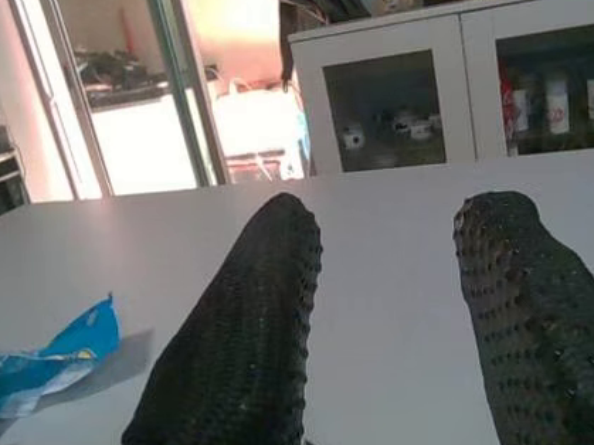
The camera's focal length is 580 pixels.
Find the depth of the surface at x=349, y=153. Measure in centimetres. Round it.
122
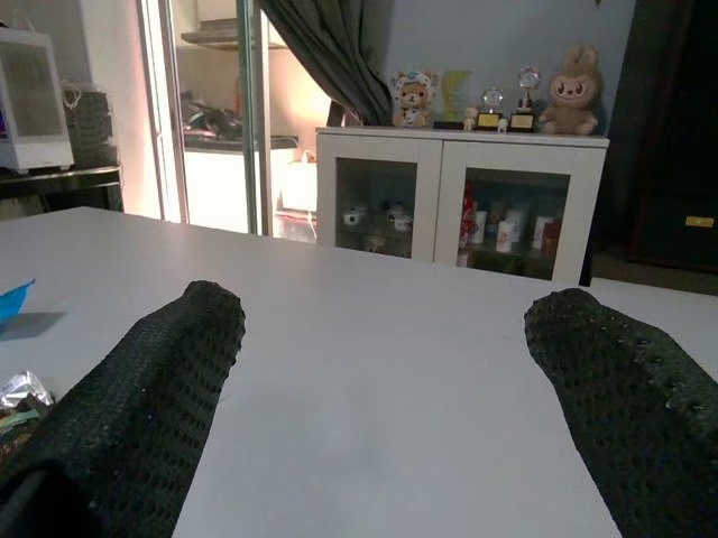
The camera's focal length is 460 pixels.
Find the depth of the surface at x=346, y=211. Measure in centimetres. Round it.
124
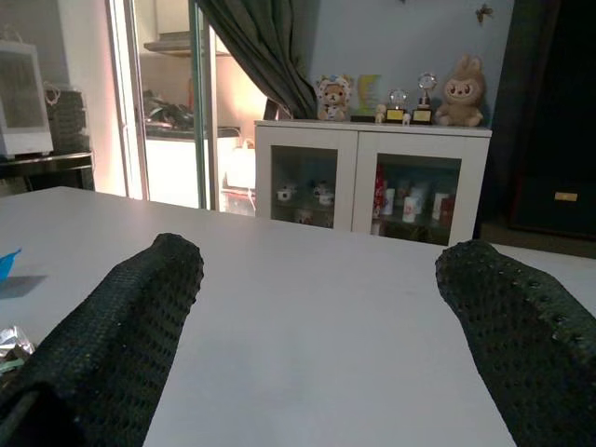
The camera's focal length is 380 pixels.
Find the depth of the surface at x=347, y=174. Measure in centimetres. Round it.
111
